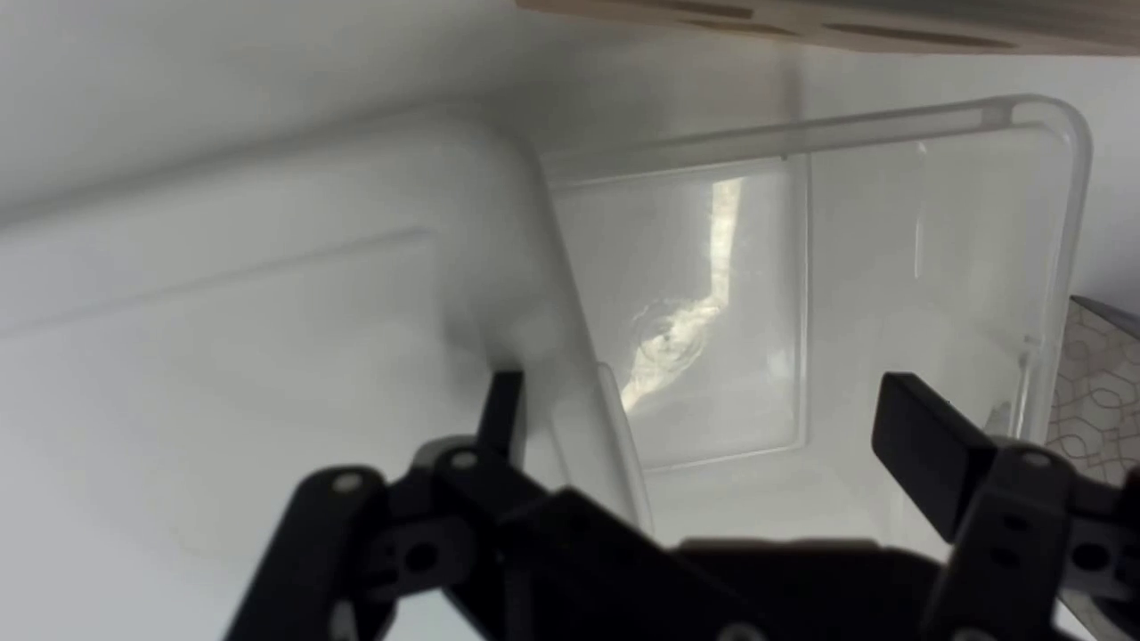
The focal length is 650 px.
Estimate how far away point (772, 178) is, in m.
0.274
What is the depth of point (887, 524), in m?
0.349
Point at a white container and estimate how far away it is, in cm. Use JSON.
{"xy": [809, 256], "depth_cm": 28.9}
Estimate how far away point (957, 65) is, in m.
0.262
